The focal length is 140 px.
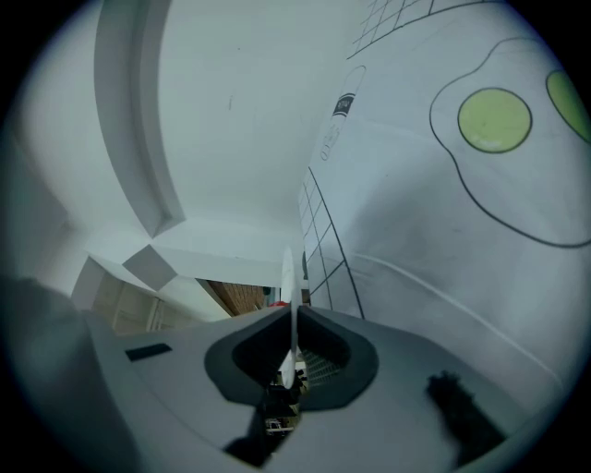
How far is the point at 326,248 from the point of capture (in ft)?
0.724

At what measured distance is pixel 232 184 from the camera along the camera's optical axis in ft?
1.722

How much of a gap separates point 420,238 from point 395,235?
0.023 metres

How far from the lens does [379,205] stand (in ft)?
0.394

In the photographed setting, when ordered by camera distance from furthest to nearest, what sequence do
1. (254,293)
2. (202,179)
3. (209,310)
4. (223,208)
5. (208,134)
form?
(209,310) → (254,293) → (223,208) → (202,179) → (208,134)

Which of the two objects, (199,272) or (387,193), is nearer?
(387,193)

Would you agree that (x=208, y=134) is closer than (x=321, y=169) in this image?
No

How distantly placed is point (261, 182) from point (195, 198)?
333mm

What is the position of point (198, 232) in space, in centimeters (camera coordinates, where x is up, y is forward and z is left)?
(1.3, 64.9, 51.6)

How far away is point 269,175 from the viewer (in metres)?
0.508

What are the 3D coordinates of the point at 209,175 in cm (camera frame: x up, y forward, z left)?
(23.8, 48.0, 34.6)

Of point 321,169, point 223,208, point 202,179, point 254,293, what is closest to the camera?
point 321,169

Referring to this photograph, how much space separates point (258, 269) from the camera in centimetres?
73.1

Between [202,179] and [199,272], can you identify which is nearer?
[202,179]

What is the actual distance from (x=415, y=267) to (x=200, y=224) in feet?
2.805

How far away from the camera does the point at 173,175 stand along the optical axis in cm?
45.2

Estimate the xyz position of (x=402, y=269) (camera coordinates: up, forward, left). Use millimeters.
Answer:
(-26, 89, -80)

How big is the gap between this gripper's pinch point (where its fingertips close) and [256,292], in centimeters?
159.2

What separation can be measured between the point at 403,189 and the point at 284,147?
1.453 ft

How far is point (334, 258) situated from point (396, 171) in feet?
0.430

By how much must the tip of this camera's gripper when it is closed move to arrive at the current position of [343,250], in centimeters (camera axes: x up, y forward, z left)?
(3.2, 6.9, -6.8)

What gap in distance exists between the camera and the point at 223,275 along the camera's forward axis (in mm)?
794

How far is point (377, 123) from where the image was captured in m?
0.120

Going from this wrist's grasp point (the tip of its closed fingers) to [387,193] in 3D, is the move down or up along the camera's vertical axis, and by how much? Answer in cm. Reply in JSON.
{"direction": "up", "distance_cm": 9.1}

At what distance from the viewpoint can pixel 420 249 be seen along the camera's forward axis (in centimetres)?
7.7

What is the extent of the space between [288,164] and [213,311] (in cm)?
260.8

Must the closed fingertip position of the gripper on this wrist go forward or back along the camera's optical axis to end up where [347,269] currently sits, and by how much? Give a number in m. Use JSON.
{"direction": "forward", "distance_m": 0.052}
